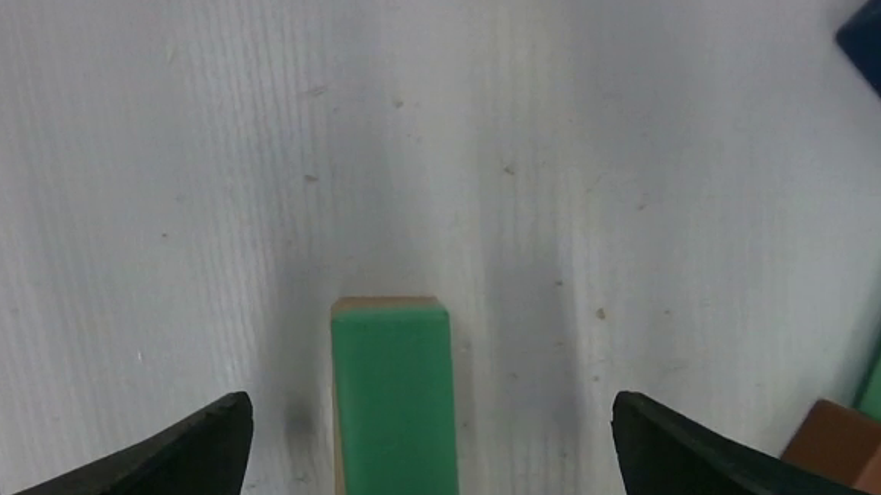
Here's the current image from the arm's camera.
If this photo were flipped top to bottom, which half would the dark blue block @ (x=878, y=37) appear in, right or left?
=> right
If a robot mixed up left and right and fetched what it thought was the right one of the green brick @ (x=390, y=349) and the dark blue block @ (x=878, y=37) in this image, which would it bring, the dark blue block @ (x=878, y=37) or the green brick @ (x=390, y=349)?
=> the green brick
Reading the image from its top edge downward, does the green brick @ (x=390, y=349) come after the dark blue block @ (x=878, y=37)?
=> yes
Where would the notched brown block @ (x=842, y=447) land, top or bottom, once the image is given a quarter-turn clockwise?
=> bottom
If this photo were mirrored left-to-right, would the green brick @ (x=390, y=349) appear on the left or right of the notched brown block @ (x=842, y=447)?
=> right
